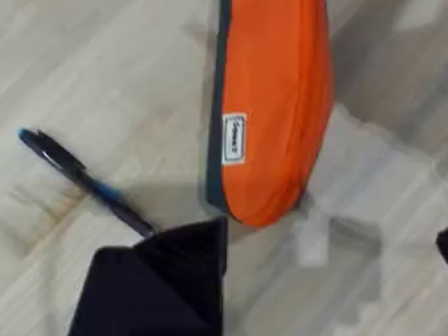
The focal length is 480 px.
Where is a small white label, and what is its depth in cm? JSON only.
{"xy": [235, 136], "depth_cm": 34.3}
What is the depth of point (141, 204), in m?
0.382
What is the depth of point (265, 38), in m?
0.322
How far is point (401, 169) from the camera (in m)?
0.403
